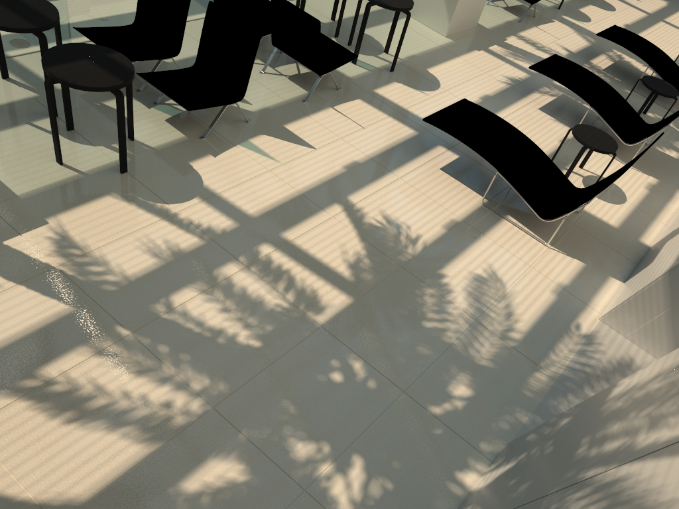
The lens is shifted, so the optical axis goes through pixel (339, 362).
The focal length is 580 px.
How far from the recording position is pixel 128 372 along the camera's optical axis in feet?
12.5

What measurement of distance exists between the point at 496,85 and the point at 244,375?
640 centimetres

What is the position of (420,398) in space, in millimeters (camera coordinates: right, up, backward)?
(603, -272, -4289)

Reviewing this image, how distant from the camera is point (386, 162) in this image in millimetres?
6198

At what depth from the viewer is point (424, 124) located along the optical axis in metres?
6.91

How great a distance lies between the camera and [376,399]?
4.19m

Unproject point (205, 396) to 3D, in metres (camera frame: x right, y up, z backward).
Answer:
(-0.90, -0.23, -3.85)

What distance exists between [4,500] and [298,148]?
14.2 ft

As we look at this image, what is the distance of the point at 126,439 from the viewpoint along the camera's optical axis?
3.53 m

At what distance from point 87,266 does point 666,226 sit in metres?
6.31

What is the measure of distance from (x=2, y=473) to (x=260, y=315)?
6.56 feet

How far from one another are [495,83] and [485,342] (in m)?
5.13

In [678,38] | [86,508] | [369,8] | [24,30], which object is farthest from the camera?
[678,38]

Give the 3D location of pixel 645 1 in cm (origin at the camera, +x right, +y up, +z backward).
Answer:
(685, 807, -1294)

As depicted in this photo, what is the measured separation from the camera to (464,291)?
518 centimetres

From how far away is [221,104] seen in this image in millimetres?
5570

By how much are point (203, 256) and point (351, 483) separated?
2216mm

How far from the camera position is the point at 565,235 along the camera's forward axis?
6155 mm

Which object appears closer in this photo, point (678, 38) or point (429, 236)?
point (429, 236)

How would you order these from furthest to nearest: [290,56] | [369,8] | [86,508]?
1. [369,8]
2. [290,56]
3. [86,508]

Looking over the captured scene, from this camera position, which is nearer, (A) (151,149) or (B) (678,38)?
(A) (151,149)

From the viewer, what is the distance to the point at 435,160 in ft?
21.2

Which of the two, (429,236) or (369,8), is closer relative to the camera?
(429,236)
